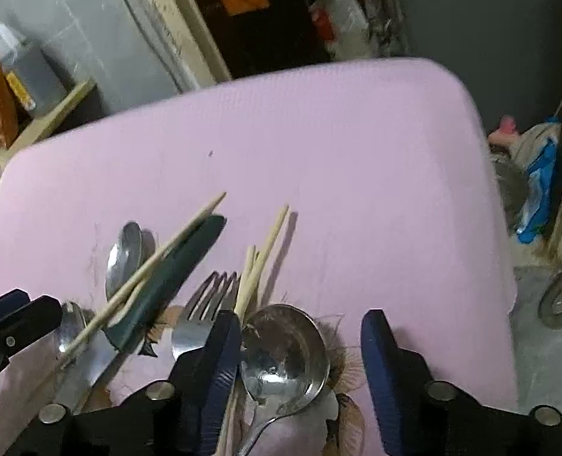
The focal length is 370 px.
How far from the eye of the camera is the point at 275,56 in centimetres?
134.4

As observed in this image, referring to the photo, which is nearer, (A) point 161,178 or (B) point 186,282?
(B) point 186,282

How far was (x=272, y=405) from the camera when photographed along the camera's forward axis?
5.05 inches

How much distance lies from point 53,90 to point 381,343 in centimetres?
75.3

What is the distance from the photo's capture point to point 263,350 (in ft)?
0.43

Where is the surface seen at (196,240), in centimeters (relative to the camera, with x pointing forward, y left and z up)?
(21.7, 5.0, -0.7)

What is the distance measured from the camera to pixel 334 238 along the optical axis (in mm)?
181

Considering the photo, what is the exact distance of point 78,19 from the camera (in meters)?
0.53

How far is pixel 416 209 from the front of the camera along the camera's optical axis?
6.62 inches

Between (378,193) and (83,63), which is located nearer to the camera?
(378,193)

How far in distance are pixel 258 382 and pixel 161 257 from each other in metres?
0.11

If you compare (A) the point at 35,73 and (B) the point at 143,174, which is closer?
(B) the point at 143,174

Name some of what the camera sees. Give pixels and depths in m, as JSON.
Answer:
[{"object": "fork", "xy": [202, 308], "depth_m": 0.185}, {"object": "round ladle-like spoon", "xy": [287, 362], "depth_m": 0.129}]

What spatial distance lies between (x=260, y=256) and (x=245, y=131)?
11.1cm

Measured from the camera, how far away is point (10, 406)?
0.19 m

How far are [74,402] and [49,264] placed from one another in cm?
14.5

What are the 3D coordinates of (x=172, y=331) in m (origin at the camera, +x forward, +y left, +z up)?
(0.185, 0.058, -0.054)

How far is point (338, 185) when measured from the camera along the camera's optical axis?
0.20 m
